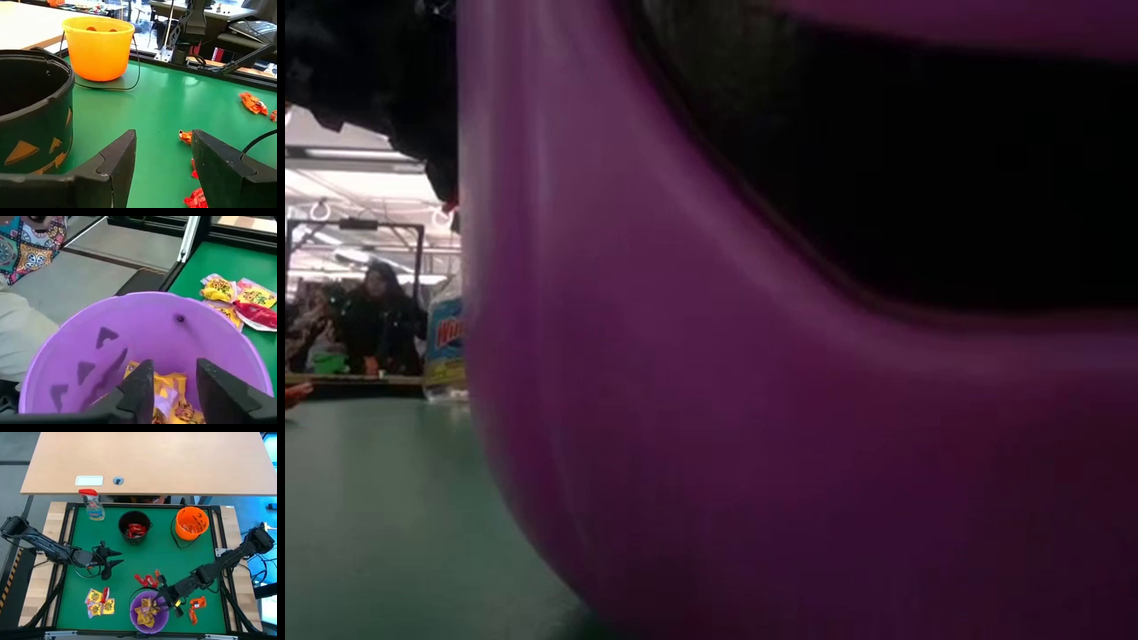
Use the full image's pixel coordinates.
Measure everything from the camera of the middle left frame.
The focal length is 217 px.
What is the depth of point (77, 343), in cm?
20.7
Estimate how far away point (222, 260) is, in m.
0.480
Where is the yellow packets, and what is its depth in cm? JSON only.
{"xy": [169, 415], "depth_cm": 20.5}
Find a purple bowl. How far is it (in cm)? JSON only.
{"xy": [74, 369], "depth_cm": 21.2}
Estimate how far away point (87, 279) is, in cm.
179.0
